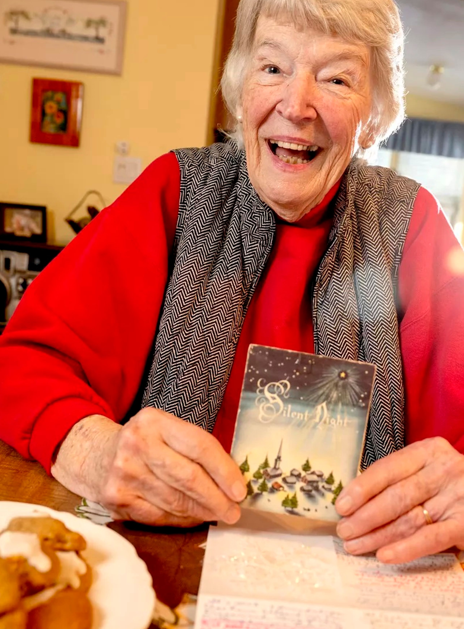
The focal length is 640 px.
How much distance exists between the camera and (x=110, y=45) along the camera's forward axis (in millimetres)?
3039

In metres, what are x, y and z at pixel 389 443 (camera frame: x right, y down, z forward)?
(0.26, 0.21, 1.04)

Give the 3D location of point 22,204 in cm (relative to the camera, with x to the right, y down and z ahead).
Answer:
(-99, -52, 308)

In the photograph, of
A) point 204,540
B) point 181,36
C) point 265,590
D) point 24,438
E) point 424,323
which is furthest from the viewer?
point 181,36

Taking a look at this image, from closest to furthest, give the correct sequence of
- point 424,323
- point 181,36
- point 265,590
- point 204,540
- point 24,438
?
point 265,590 < point 204,540 < point 24,438 < point 424,323 < point 181,36

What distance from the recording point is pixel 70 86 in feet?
10.1

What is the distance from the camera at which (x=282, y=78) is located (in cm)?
110

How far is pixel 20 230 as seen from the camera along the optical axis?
309 centimetres

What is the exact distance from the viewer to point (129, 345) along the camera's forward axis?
109 cm

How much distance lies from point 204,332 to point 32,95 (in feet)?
8.11

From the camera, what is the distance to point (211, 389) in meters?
1.04

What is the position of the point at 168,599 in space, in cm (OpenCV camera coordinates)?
(-6, 26, 58)

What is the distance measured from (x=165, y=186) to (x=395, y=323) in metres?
0.48

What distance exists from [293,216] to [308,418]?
0.55 metres

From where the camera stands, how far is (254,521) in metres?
0.74

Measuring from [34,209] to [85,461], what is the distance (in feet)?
8.21

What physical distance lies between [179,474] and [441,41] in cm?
666

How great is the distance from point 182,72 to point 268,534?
2721mm

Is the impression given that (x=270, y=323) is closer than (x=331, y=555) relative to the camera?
No

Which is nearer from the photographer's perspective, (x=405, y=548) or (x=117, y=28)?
(x=405, y=548)

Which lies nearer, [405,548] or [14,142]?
[405,548]

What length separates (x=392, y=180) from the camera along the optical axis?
1285mm

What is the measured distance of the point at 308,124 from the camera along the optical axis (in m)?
1.11
